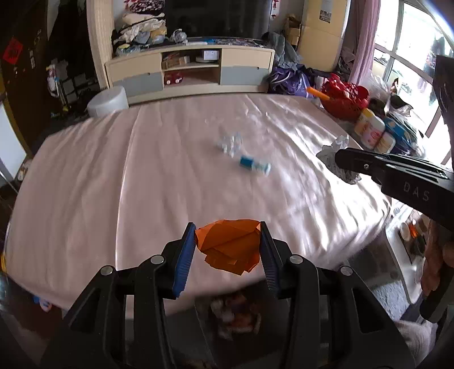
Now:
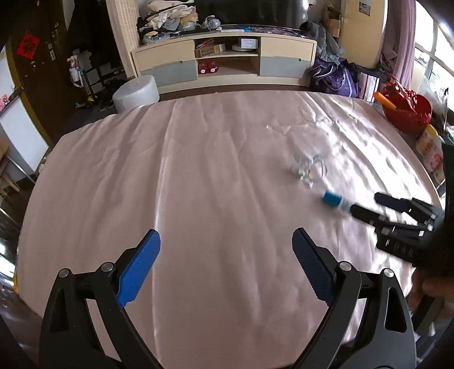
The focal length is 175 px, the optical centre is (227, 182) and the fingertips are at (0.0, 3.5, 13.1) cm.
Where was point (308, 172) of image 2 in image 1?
[230, 146]
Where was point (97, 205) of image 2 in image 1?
[81, 182]
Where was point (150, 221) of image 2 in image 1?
[118, 185]
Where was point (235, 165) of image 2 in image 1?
[178, 146]
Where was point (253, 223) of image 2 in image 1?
[186, 178]
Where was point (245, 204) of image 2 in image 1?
[182, 168]
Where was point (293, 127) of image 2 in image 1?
[226, 119]
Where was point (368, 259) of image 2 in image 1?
[283, 203]
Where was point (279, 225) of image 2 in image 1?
[205, 178]
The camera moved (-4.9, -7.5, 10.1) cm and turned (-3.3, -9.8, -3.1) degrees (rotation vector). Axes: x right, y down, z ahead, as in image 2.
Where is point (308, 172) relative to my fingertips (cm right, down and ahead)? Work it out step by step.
In image 1: (230, 146)
Lens distortion: too large to triangulate
Depth by eye ≈ 24.5 cm
Right of the camera ≈ 12.2 cm
Down from the camera ≈ -1.6 cm
Offset = (right, down, depth) - fingertips = (12.2, -1.6, 24.5) - (0.0, 3.5, 13.1) = (12.2, -5.1, 11.4) cm
Between the fingers? no
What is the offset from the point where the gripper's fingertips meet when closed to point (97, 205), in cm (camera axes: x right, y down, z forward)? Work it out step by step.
In image 1: (81, 182)
Lens distortion: too large to triangulate
Depth by eye ≈ 22.0 cm
Right of the camera ≈ -20.7 cm
Down from the camera ≈ 3.7 cm
Offset = (right, down, depth) - fingertips = (-20.7, 3.7, 22.0) - (0.0, 3.5, 13.1) = (-20.7, 0.2, 8.9) cm
Between the fingers? no
